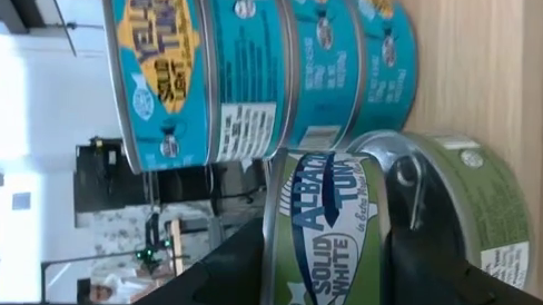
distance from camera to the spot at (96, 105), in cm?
398.6
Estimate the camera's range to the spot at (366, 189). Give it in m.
0.093
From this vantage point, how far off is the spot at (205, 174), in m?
3.624
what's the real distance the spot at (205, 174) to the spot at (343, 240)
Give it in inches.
142.0
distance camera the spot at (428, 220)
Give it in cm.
11.3
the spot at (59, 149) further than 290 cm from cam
yes
